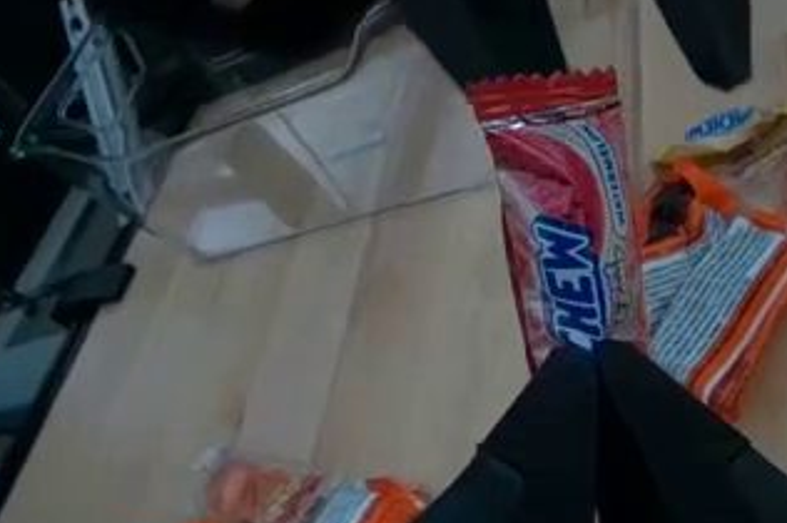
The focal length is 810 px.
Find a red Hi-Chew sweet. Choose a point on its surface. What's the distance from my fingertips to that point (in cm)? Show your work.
Where the fingertips would meet: pixel (569, 376), depth ~ 10.9 cm
Red Hi-Chew sweet: pixel (549, 118), depth ~ 11.0 cm
Forward = object depth - fingertip depth = 11.0 - 10.9 = 0.1 cm
Right of the fingertips ~ -0.3 cm
Down from the fingertips ~ -3.5 cm
Total distance = sqrt(forward**2 + right**2 + down**2) = sqrt(0.1**2 + (-0.3)**2 + (-3.5)**2) = 3.5 cm
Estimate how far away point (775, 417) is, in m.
0.240
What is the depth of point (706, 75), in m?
0.109
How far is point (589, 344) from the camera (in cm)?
10.8
